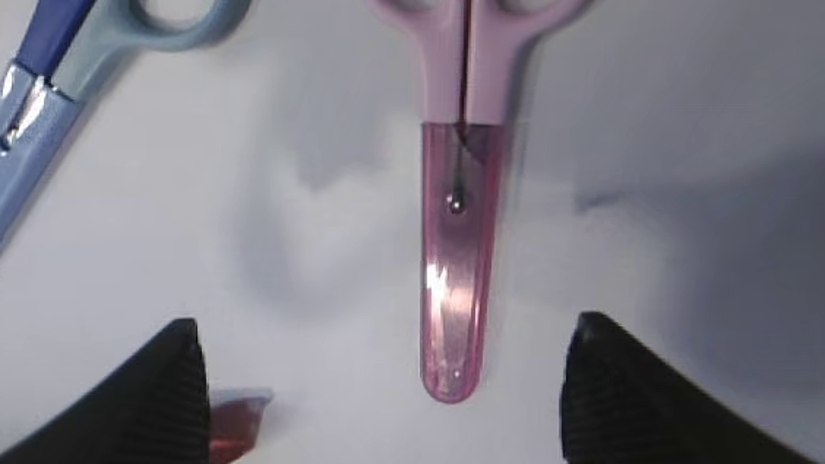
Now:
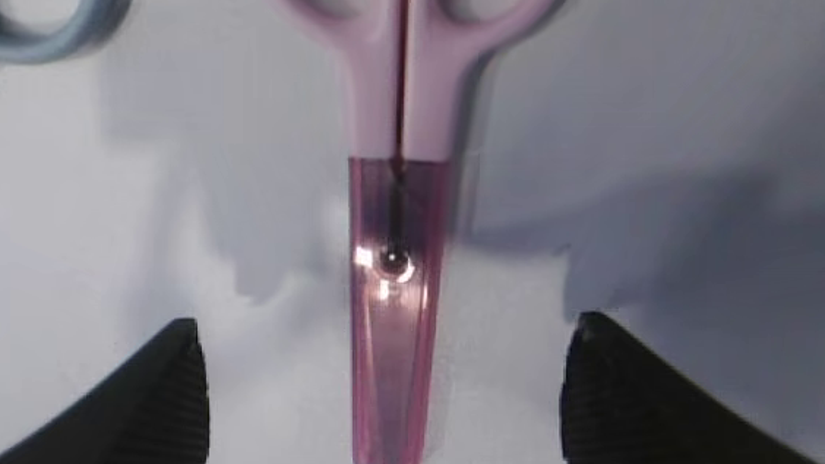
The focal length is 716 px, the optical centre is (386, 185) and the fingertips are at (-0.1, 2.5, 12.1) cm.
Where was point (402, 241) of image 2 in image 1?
[465, 191]
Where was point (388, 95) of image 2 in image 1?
[454, 71]
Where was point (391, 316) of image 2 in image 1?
[454, 256]
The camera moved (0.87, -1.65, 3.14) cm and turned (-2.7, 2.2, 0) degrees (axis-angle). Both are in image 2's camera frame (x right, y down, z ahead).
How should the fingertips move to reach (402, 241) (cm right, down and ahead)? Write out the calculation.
Match in image 1: (465, 191)
Lens distortion: small
With the camera's turn undone = (465, 191) rotated by (2.7, -2.2, 0) degrees = (437, 157)
Shift in y = 157 - 241 = -84 px
Pixels from centre = 157 - 185 = -28 px
Depth = (focal length × move down - pixels from centre × move ahead) / shift = (716 × (-1.65) - (-28) × 3.14) / (-84) = (-1181.4 - (-87.92)) / (-84) = -1093.48 / (-84) = 13.0 cm
Right of the camera = (x - centre x) × depth / focal length = (402 - 386) × 13.0 / 716 = 0.3 cm
Down from the camera = (y - centre y) × depth / focal length = (241 - 185) × 13.0 / 716 = 1.0 cm
Offset = (right, down, depth) - fingertips = (0.3, 1.0, 13.0) - (-0.1, 2.5, 12.1) = (0.4, -1.5, 0.9) cm
Would closing now pinch that exact spot? maybe
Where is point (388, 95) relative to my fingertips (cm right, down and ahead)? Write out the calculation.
Match in image 1: (454, 71)
Lens distortion: small
With the camera's turn undone = (454, 71) rotated by (2.7, -2.2, 0) degrees = (427, 36)
Shift in y = 36 - 95 = -59 px
Pixels from centre = 36 - 185 = -149 px
Depth = (focal length × move down - pixels from centre × move ahead) / shift = (716 × (-1.65) - (-149) × 3.14) / (-59) = (-1181.4 - (-467.86)) / (-59) = -713.54 / (-59) = 12.1 cm
Right of the camera = (x - centre x) × depth / focal length = (388 - 386) × 12.1 / 716 = 0.0 cm
Down from the camera = (y - centre y) × depth / focal length = (95 - 185) × 12.1 / 716 = -1.5 cm
Offset = (right, down, depth) - fingertips = (0.0, -1.5, 12.1) - (-0.1, 2.5, 12.1) = (0.1, -4.0, 0.0) cm
Would closing now pinch that exact spot? no
